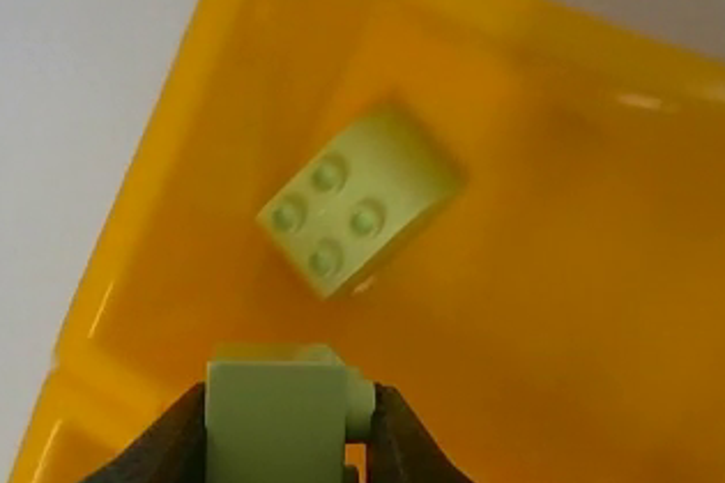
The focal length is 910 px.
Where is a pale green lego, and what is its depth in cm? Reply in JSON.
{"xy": [383, 175], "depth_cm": 24.1}
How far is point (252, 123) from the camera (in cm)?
22.6
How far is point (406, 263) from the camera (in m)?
0.262
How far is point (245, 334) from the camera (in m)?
0.262
